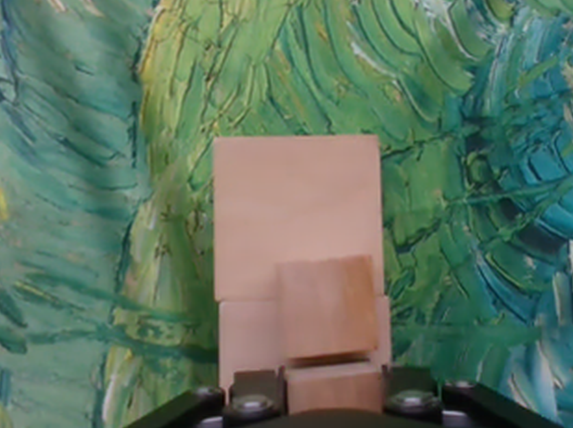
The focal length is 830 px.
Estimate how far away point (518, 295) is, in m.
0.36
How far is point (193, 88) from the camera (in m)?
0.36
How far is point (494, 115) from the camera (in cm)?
37.1
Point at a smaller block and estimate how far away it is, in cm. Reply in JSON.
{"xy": [327, 288], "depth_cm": 27.1}
